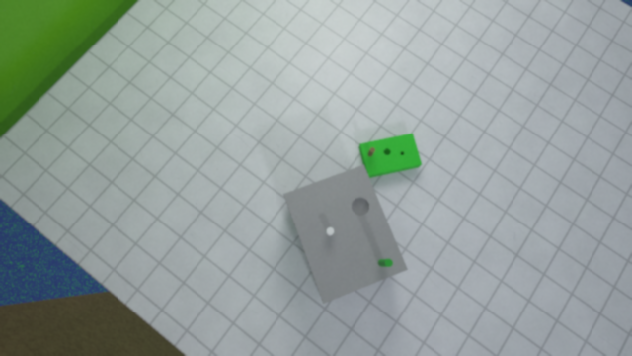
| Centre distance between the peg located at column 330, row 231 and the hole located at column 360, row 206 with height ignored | 48 mm |
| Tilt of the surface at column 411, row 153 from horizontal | 0 deg |
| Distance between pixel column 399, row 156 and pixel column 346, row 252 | 168 mm |
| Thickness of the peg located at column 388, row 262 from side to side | 9 mm |
